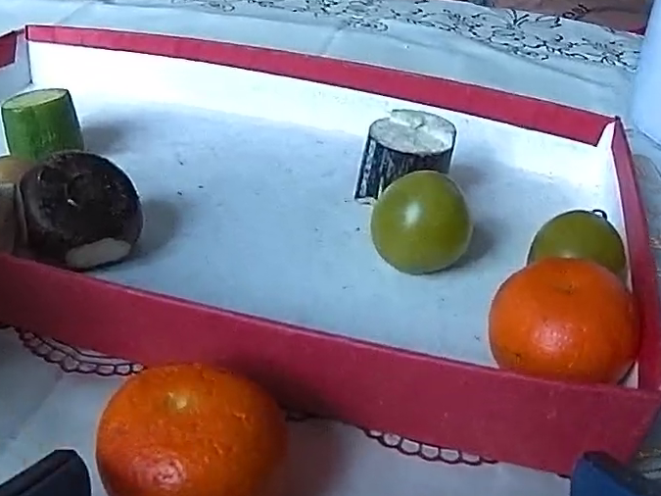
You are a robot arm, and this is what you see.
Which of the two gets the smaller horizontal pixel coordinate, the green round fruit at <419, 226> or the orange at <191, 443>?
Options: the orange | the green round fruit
the orange
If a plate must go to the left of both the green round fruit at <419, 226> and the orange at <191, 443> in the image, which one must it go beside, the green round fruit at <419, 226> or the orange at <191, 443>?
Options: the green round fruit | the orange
the orange
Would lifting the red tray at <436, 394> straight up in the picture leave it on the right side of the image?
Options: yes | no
yes
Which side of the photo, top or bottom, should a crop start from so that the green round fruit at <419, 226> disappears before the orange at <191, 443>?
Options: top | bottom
top
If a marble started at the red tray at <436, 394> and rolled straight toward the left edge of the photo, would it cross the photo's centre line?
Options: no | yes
yes
